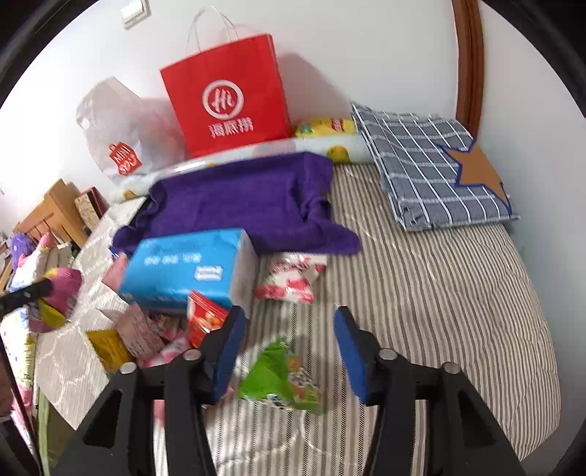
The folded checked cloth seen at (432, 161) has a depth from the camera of 0.31 meters.
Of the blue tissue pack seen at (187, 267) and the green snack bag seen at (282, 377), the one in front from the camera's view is the green snack bag.
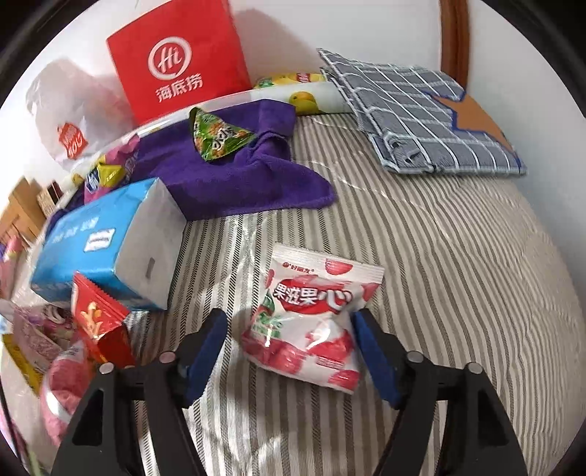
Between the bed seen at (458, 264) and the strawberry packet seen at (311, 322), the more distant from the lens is the bed.
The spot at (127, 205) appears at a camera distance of 0.12 meters.
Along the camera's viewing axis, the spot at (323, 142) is 0.24 meters out.
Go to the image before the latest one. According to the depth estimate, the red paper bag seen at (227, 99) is 0.35 meters from the camera.
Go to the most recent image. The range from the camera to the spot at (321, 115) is 0.30 meters.
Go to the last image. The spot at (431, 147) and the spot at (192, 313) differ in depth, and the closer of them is the spot at (192, 313).
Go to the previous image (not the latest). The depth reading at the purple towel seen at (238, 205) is 0.36 meters.
